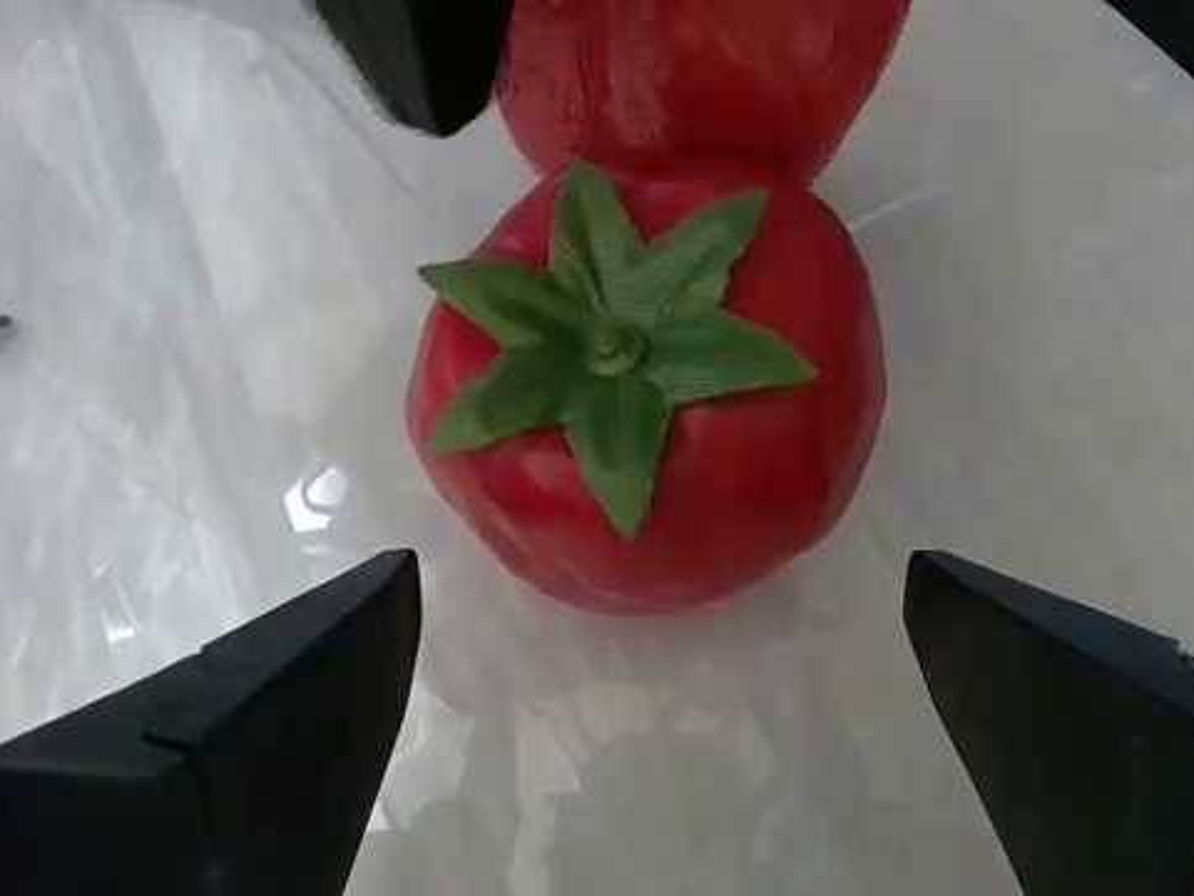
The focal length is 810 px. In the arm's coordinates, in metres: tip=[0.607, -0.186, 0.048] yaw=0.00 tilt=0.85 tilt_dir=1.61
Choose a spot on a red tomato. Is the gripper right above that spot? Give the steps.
Red tomato: at (762, 449)
Where the gripper would land: (675, 596)
Gap right in the image ≈ 0.009 m
Gap up in the image ≈ 0.009 m
Image right, in the arm's axes = (cos(yaw), sin(yaw)) = (cos(0.00), sin(0.00)) = (1.000, 0.000)
Image up, in the arm's axes = (-sin(yaw), cos(yaw)) = (0.000, 1.000)
Move = gap right × image right + gap up × image up = 0.009 × (1.000, 0.000) + 0.009 × (0.000, 1.000) = (0.009, 0.009) m
New position = tip + move = (0.607, -0.186) + (0.009, 0.009) = (0.616, -0.177) m
Distance to move = √(0.009² + 0.009²) = 0.013 m
Lined up (within 0.02 m)? 0.013 < 0.02, so yes
